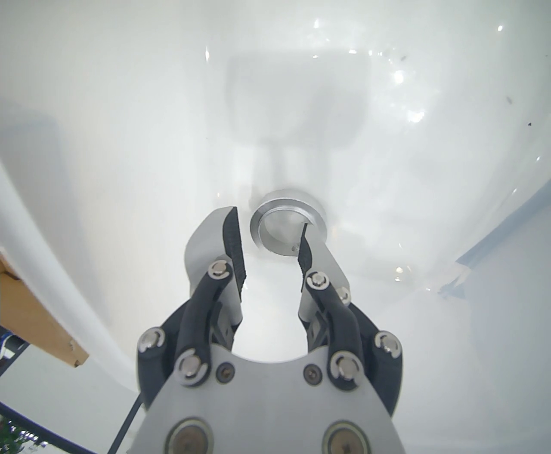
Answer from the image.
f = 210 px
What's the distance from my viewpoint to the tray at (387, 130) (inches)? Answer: 4.0 in
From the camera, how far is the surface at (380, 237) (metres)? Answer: 0.135 m
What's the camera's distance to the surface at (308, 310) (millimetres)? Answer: 87 mm
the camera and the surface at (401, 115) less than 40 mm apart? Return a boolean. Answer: False
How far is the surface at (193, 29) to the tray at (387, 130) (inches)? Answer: 4.3 in
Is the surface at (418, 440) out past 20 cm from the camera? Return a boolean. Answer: True
